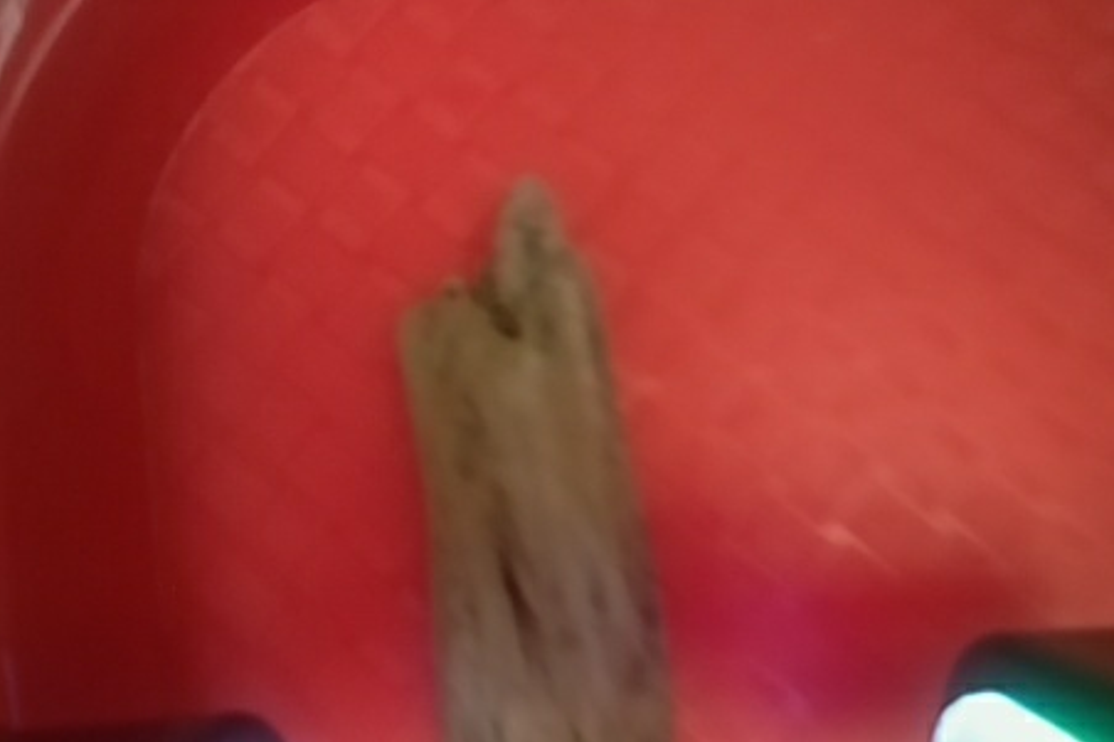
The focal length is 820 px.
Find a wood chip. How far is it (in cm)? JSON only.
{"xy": [538, 538], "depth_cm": 6.7}
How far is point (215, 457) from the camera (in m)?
0.08
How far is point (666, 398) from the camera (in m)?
0.09
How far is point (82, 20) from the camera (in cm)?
7.3
